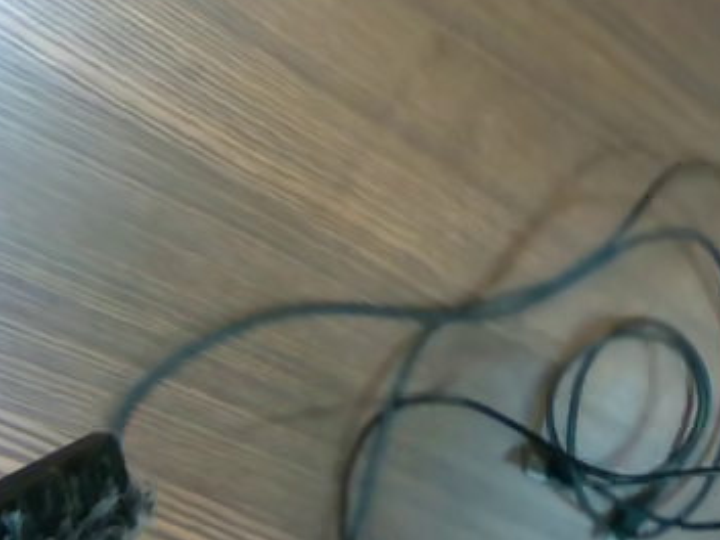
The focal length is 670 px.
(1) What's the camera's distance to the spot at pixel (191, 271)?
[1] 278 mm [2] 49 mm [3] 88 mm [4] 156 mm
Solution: 1
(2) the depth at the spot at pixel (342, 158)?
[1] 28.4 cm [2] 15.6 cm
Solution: 1
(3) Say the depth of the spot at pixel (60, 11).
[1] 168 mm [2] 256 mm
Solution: 2
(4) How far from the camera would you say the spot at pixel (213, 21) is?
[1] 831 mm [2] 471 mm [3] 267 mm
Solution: 3
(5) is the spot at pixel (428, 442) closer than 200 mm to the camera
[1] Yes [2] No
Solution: 2
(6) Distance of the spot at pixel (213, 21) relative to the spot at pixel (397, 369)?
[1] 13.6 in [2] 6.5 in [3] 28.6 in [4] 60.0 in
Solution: 2
